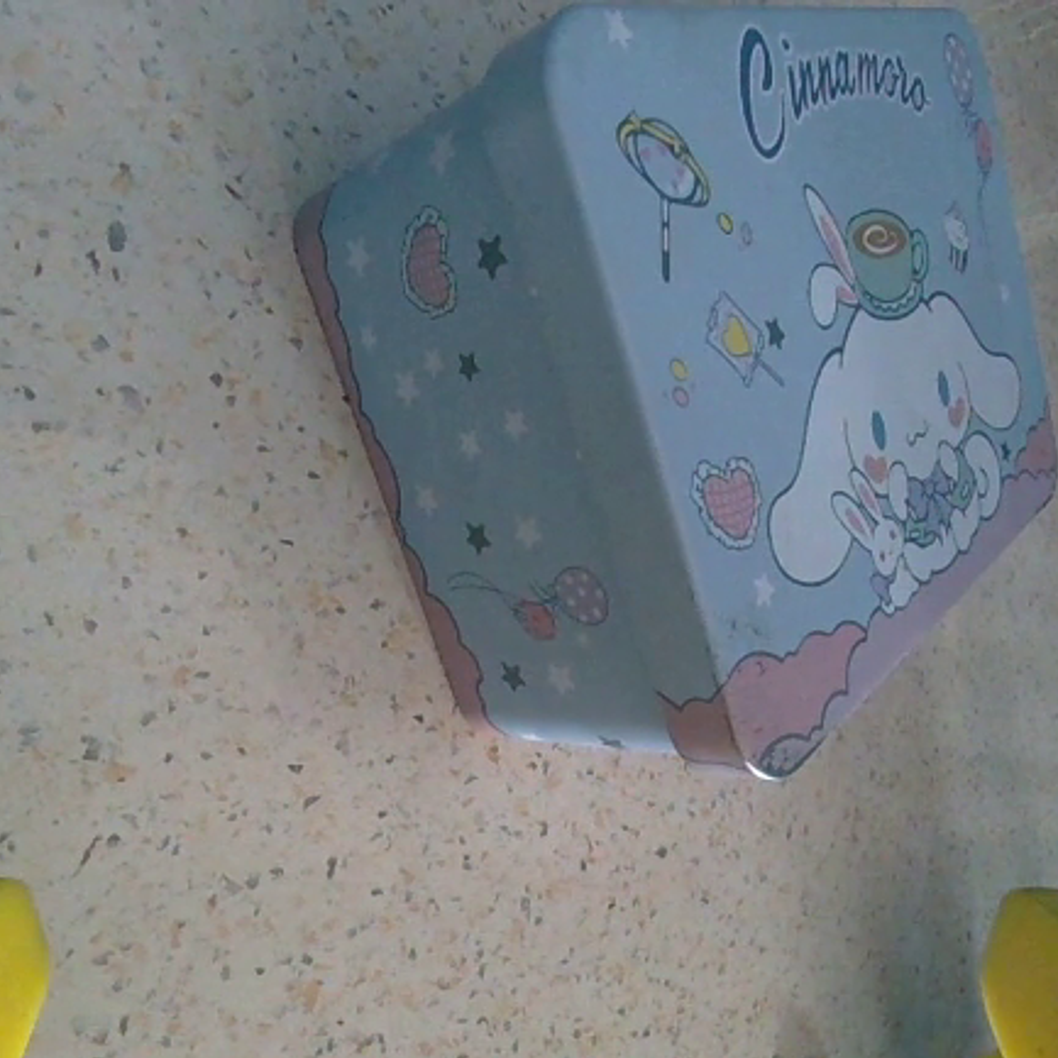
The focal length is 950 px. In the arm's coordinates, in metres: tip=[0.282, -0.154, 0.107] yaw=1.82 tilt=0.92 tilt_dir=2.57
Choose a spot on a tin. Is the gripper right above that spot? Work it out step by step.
Tin: at (695, 389)
Spot straight below the gripper: (126, 825)
Error right in the image ~ 0.057 m
Error up in the image ~ 0.071 m
Image right, in the arm's axes = (cos(yaw), sin(yaw)) = (cos(1.82), sin(1.82)) = (-0.247, 0.969)
Image up, in the arm's axes = (-sin(yaw), cos(yaw)) = (-0.969, -0.247)
Move = error right * image right + error up * image up = 0.057 * (-0.247, 0.969) + 0.071 * (-0.969, -0.247) = (-0.083, 0.038) m
Target = tip + move = (0.282, -0.154) + (-0.083, 0.038) = (0.199, -0.116) m
Distance to move = sqrt((-0.083)**2 + 0.038**2) = 0.091 m
Lined up (within 0.02 m)? 0.091 >= 0.02, so no
